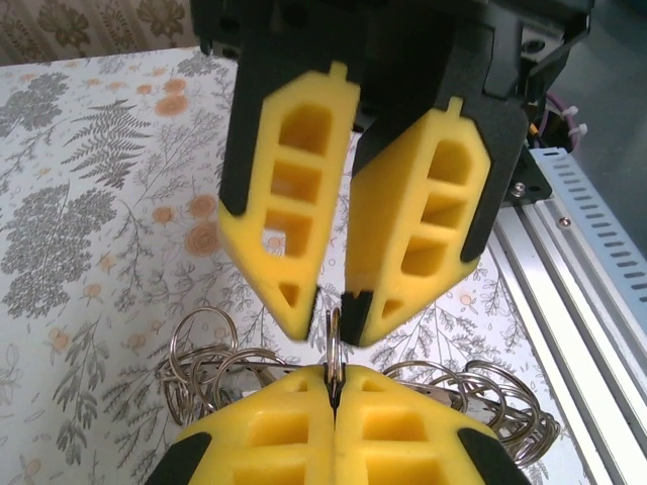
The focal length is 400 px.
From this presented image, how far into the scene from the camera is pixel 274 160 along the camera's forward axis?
0.278ft

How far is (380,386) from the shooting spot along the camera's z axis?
0.080m

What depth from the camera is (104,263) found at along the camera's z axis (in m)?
0.357

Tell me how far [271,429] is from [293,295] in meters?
0.031

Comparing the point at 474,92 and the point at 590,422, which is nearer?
the point at 474,92

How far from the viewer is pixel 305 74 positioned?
83 mm

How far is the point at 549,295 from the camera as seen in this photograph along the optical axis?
1.075ft

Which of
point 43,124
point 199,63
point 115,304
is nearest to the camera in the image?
point 115,304

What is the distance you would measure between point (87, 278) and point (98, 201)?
3.63 inches

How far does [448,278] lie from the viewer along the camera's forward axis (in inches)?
3.96

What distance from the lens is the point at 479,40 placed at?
9.0cm

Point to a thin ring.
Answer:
(334,349)

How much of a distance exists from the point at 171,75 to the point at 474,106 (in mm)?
530

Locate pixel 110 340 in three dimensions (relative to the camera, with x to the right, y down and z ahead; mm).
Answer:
(-175, 78, 315)

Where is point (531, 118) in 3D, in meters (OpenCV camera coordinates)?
(0.231, -0.141, 0.441)

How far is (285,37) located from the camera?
82mm

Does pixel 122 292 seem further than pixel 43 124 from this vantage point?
No

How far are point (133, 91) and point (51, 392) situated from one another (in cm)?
37.6
